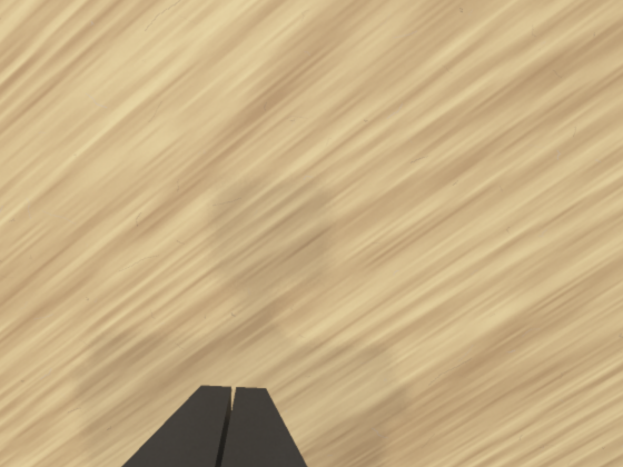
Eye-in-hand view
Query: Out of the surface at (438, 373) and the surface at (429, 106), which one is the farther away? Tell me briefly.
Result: That's the surface at (438, 373).
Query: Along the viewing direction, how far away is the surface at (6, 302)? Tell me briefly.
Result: 22.1 cm or so.
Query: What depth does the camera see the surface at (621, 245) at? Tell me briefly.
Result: I'd say 21.9 cm.
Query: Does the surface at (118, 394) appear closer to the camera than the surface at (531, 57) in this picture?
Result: no
